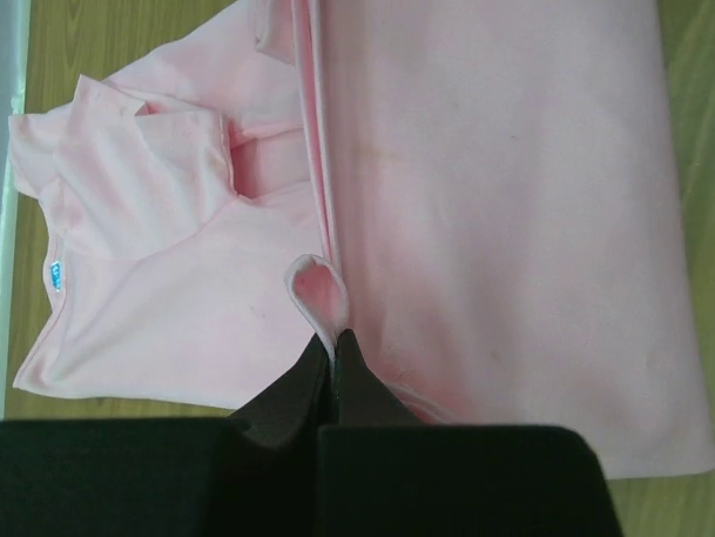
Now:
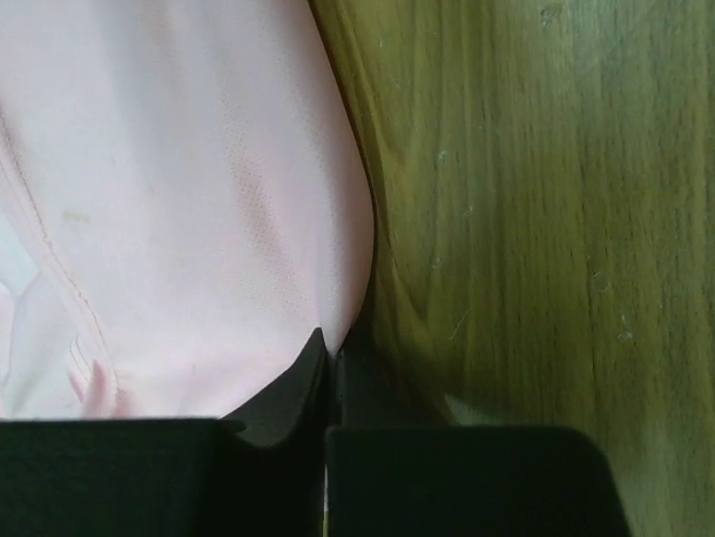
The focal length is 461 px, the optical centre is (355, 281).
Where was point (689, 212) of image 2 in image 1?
out of view
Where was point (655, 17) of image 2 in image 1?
out of view
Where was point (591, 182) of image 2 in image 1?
out of view
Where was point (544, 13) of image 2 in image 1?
out of view
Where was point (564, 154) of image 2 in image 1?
out of view
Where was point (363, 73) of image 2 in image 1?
out of view
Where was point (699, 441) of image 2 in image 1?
out of view
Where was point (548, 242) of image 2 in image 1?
out of view
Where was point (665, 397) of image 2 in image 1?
out of view
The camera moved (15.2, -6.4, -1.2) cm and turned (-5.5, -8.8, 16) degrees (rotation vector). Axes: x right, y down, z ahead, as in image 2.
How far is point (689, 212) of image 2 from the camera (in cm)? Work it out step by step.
In image 1: out of view, so can't triangulate
Depth by eye ≈ 9.1 cm
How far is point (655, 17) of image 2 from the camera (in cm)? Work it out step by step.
In image 1: out of view, so can't triangulate
Depth by eye ≈ 8.6 cm
